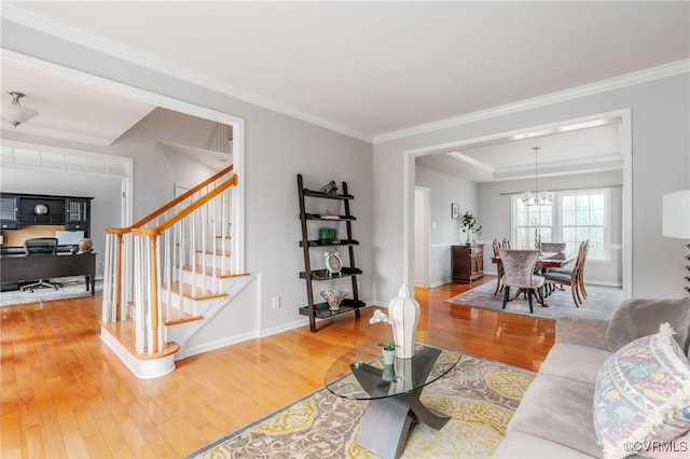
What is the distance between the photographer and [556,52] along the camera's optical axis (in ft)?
8.52

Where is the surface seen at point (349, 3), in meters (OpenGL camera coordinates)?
(0.03, 1.44, -2.04)

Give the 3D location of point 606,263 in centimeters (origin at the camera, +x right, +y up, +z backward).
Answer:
(545, -71, -670)

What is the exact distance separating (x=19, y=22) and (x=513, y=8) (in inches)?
127

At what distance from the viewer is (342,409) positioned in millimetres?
2045

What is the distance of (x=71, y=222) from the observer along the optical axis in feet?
24.0

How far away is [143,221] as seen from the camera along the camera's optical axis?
133 inches

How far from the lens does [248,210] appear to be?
3.38m

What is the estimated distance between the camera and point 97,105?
141 inches

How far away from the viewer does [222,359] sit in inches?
113

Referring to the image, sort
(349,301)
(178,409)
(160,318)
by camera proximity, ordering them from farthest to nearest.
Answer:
1. (349,301)
2. (160,318)
3. (178,409)

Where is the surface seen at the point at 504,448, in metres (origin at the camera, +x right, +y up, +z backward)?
(0.56, -0.77, -1.13)

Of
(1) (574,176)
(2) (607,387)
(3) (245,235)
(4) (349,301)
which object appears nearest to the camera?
(2) (607,387)

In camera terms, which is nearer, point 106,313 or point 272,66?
point 272,66

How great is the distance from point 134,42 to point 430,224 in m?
5.43

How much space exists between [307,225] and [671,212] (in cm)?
326

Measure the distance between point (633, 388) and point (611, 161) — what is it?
715 cm

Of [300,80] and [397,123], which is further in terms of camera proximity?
[397,123]

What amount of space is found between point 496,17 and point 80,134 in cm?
543

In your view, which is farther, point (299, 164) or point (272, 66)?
point (299, 164)

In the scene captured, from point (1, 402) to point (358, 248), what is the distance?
3681 millimetres

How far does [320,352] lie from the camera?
3.03 m

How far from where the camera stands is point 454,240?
7.44 metres
